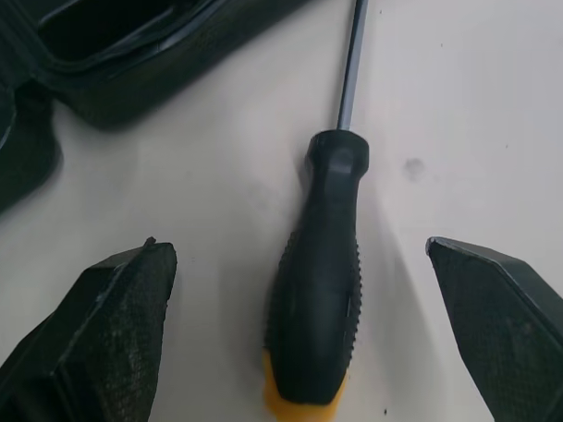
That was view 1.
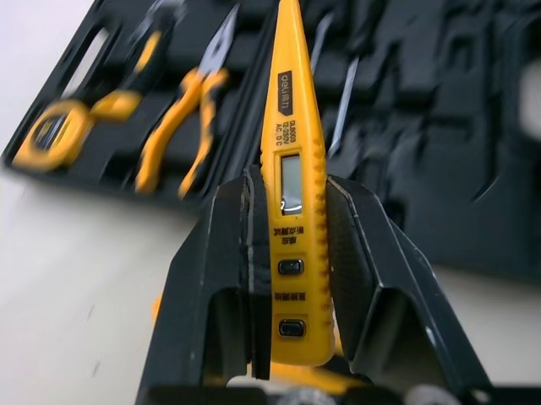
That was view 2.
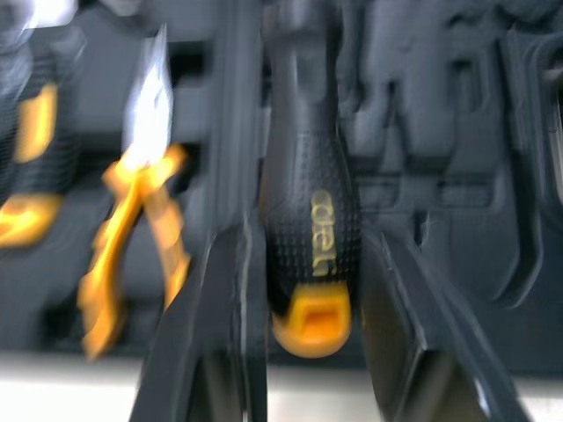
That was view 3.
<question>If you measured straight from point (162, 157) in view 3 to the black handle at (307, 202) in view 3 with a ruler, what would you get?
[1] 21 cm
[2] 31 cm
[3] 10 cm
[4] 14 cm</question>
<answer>[3] 10 cm</answer>
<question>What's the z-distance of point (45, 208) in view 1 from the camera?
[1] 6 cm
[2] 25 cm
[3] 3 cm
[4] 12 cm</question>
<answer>[4] 12 cm</answer>
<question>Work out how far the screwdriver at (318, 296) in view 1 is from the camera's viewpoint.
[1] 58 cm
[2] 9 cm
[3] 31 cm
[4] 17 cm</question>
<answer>[2] 9 cm</answer>
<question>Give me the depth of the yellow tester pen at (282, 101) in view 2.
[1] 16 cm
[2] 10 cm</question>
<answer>[2] 10 cm</answer>
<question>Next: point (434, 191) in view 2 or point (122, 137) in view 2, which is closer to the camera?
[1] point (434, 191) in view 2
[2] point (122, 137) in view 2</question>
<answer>[1] point (434, 191) in view 2</answer>
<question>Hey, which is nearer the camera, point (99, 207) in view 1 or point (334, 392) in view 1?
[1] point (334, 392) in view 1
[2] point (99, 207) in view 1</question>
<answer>[1] point (334, 392) in view 1</answer>
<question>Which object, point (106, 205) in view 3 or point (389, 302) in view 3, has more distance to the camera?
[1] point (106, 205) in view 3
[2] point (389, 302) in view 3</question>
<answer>[1] point (106, 205) in view 3</answer>
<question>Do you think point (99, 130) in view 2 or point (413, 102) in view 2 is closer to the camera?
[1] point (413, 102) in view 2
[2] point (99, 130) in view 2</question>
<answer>[1] point (413, 102) in view 2</answer>
